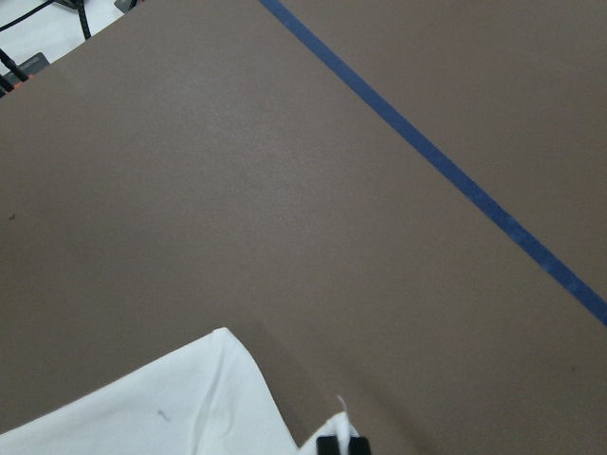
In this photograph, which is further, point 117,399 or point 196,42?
point 196,42

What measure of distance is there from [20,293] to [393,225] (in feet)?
0.70

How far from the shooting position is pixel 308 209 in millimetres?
255

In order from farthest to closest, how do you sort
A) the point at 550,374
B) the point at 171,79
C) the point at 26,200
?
the point at 171,79 > the point at 26,200 > the point at 550,374

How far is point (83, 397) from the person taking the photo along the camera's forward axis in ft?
0.75

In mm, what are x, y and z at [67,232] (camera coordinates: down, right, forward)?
(4, -139, 258)

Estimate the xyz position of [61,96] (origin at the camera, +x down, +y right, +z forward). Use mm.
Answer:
(-86, -161, 289)

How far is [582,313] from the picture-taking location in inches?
9.05

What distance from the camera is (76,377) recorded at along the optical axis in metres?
0.23

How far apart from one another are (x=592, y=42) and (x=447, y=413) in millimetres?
249

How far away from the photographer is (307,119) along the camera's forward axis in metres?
0.27

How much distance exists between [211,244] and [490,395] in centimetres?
16.8

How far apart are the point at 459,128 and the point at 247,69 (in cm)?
14.1

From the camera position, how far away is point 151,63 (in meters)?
0.29

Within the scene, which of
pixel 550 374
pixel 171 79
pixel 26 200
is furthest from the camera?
pixel 171 79

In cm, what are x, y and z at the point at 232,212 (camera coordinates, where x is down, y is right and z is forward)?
(-0.8, -4.2, 25.7)

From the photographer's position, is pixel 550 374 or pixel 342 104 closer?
pixel 550 374

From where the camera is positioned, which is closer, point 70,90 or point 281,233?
point 281,233

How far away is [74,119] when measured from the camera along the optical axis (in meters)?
0.28

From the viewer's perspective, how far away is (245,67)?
0.947ft

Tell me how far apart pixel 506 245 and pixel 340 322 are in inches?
4.01

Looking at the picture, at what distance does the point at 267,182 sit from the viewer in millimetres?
262

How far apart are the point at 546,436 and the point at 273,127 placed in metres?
0.22
